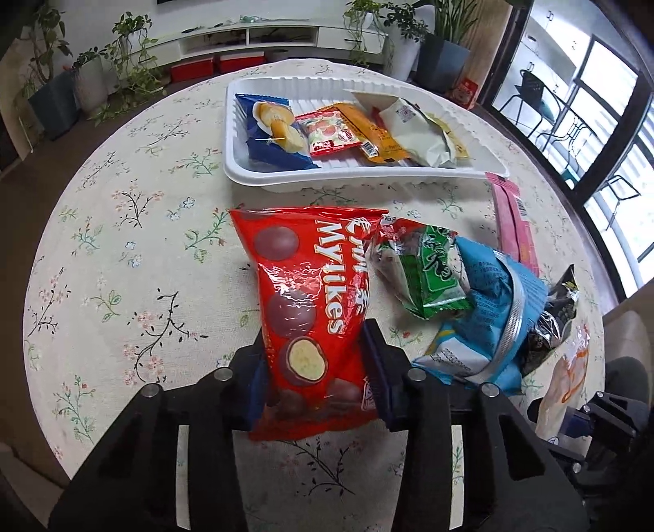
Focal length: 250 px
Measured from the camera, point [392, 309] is 14.3 centimetres away.
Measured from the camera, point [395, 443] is 10.2 centimetres away.
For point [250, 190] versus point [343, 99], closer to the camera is point [250, 190].
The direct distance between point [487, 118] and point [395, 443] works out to 264.6 centimetres.
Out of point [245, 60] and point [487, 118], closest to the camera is point [245, 60].
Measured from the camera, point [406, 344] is 13.2 centimetres away.
